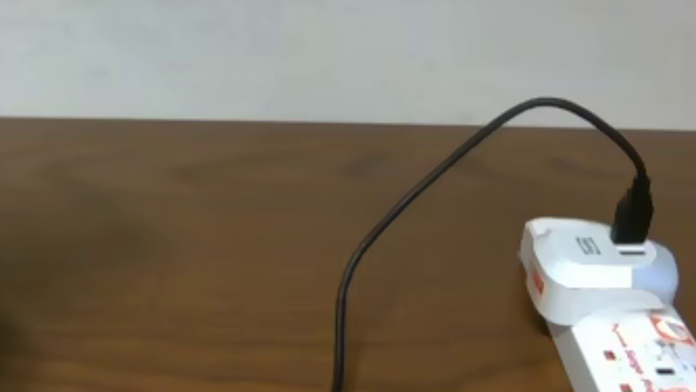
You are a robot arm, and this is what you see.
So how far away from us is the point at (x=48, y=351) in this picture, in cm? about 34.7cm
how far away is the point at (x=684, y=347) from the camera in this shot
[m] about 0.314m
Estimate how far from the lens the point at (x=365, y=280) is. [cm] about 40.8cm
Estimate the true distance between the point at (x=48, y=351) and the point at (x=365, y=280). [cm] about 18.1cm
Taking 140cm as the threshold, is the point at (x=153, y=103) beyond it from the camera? no
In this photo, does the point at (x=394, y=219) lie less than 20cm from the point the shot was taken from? no
